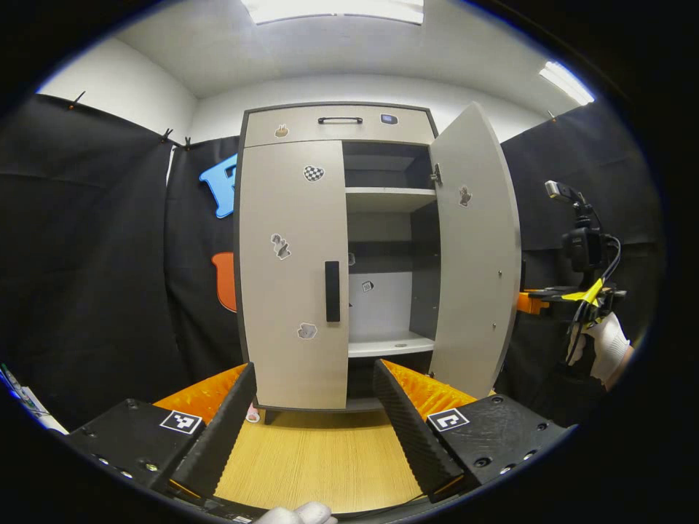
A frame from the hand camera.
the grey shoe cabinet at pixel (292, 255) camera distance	497 millimetres
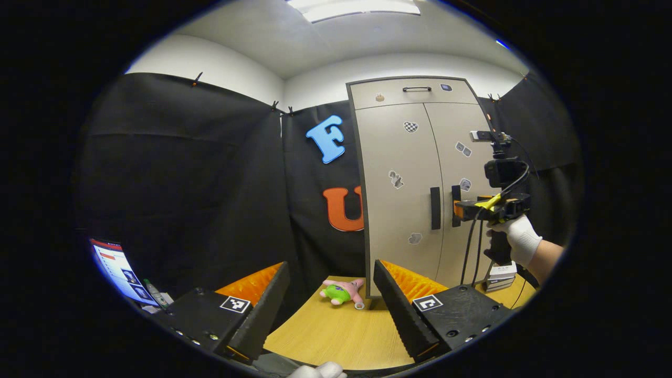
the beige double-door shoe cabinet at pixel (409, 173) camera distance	476 millimetres
